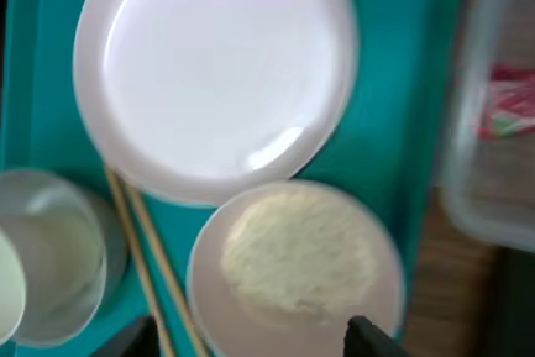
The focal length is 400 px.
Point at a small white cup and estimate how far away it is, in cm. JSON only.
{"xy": [8, 264], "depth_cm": 22.2}
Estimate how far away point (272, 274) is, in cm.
26.3
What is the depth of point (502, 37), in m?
0.23
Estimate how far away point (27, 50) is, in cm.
30.2
